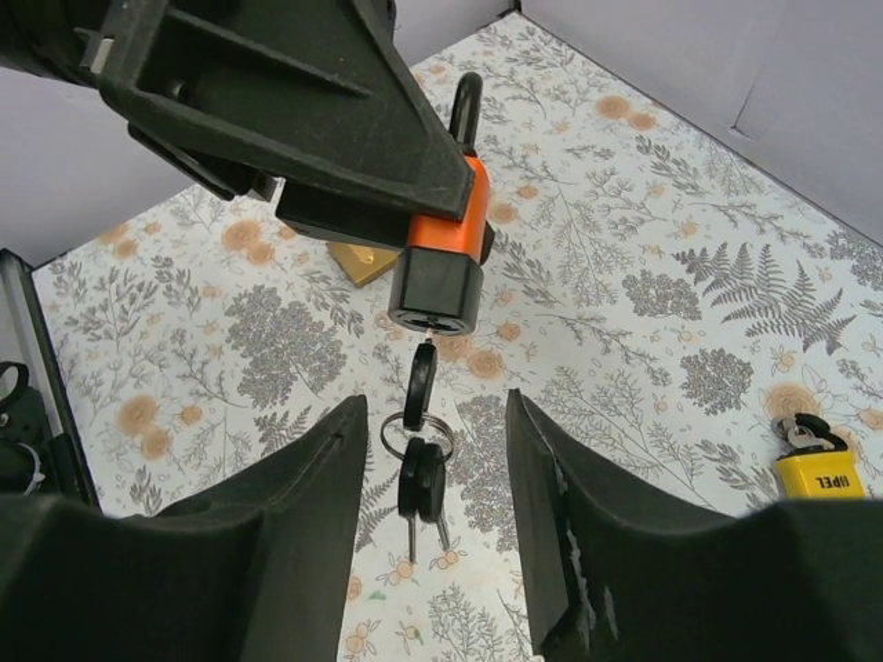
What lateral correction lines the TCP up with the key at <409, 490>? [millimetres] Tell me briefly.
8 millimeters left, roughly.

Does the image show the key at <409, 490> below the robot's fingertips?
Yes.

